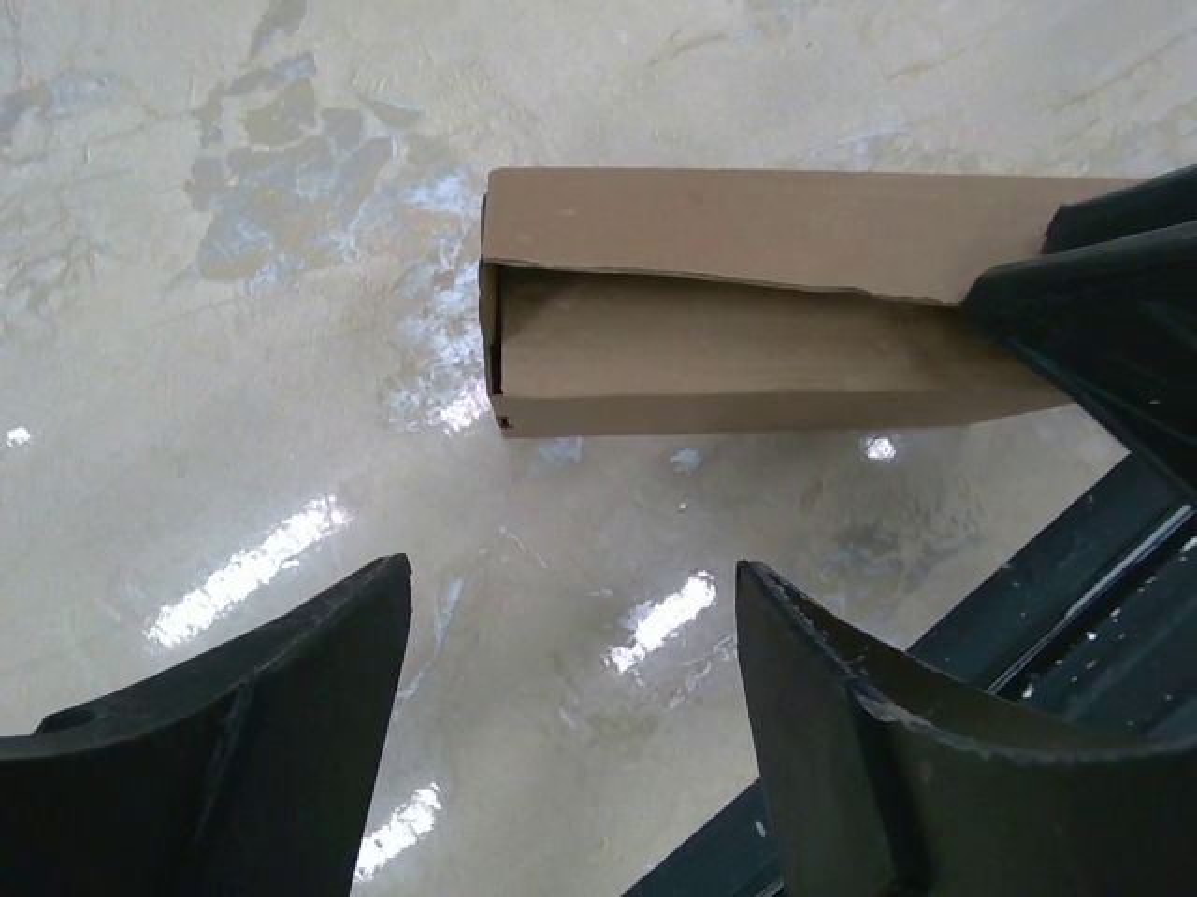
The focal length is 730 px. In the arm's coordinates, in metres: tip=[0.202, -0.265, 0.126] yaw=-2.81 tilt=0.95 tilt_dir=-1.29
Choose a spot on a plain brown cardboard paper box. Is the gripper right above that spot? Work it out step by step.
Plain brown cardboard paper box: at (670, 299)
Where the gripper would land: (559, 555)
Error right in the image ≈ 0.023 m
Error up in the image ≈ 0.065 m
Image right, in the arm's axes = (cos(yaw), sin(yaw)) = (cos(-2.81), sin(-2.81)) = (-0.946, -0.326)
Image up, in the arm's axes = (-sin(yaw), cos(yaw)) = (0.326, -0.946)
Move = error right · image right + error up · image up = 0.023 · (-0.946, -0.326) + 0.065 · (0.326, -0.946) = (-0.001, -0.069) m
Target = tip + move = (0.202, -0.265) + (-0.001, -0.069) = (0.201, -0.334) m
Length of the move = √((-0.001)² + (-0.069)²) = 0.069 m
Lined up (within 0.02 m)? 0.069 ≥ 0.02, so no
